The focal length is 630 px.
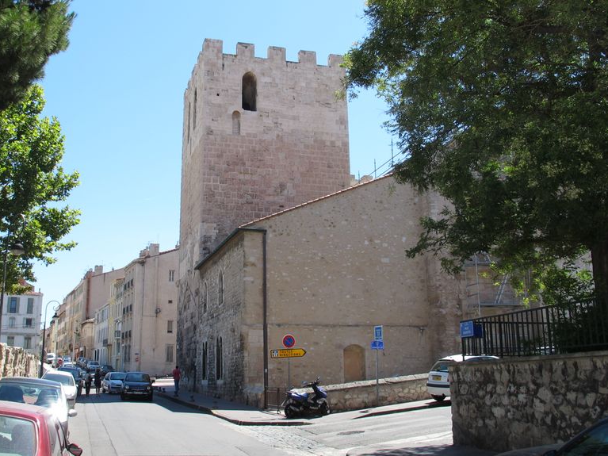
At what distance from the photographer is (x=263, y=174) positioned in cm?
3546

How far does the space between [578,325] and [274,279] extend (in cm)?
1648

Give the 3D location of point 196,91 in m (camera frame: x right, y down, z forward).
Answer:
(-6.43, -8.13, 37.29)

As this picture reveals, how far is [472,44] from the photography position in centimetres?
1054

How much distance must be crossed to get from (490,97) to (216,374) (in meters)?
22.3

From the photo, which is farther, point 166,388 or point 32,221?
point 166,388

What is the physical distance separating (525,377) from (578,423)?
1295mm

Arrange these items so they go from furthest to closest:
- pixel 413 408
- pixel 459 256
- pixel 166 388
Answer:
pixel 166 388 > pixel 413 408 > pixel 459 256

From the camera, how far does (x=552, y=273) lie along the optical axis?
13.9 metres

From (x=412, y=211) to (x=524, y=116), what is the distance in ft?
58.3

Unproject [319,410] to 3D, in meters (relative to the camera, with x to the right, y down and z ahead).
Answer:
(0.45, 5.60, 19.46)

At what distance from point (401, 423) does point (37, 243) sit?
14.2 metres

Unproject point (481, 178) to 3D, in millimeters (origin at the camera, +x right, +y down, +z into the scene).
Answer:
(3559, -988, 12946)

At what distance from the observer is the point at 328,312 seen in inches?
1011

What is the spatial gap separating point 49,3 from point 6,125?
12.8 metres

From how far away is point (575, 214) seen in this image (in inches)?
411

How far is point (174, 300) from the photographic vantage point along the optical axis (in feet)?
201

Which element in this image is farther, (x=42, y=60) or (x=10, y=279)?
(x=10, y=279)

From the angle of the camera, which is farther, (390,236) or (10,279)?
(390,236)

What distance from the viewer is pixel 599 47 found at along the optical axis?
10.1 metres

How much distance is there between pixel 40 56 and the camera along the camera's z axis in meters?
9.38

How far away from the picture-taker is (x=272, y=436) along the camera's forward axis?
15.6m

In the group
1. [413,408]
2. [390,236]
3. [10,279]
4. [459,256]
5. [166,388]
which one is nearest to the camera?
[459,256]
